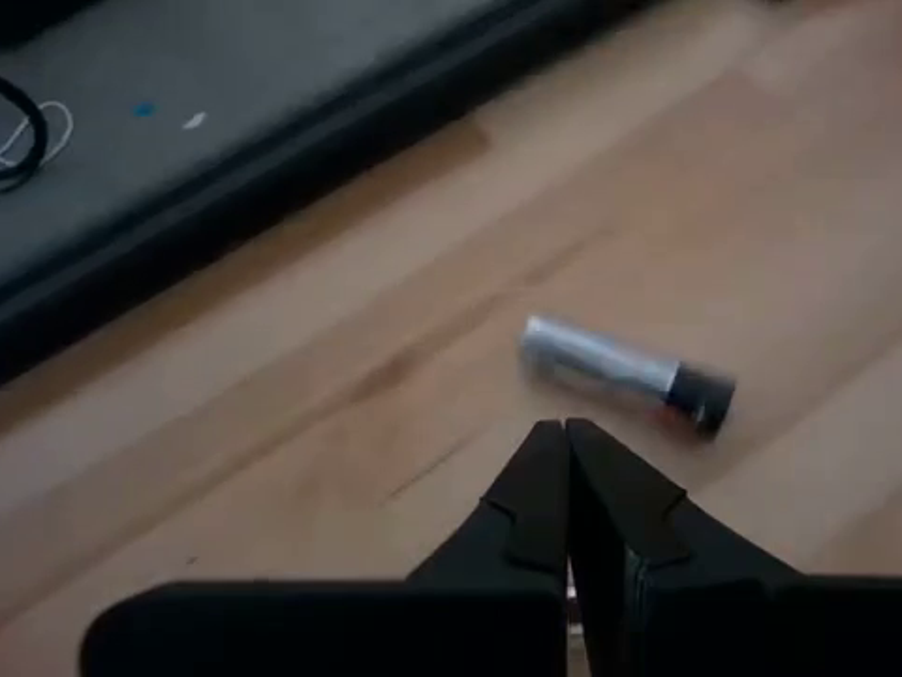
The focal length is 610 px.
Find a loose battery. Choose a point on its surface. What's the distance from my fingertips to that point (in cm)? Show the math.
Where the fingertips would meet: pixel (554, 450), depth ≈ 11.0 cm
Loose battery: pixel (626, 373), depth ≈ 13.8 cm
Forward = object depth − fingertip depth = 13.8 − 11.0 = 2.8 cm
Right of the fingertips ≈ 1.9 cm
Down from the fingertips ≈ -1.2 cm
Straight-line distance = √(forward² + right² + down²) = √(2.8² + 1.9² + (-1.2)²) = 3.6 cm
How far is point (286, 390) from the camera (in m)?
0.161
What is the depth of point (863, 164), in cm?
16.4
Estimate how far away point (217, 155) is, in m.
0.178
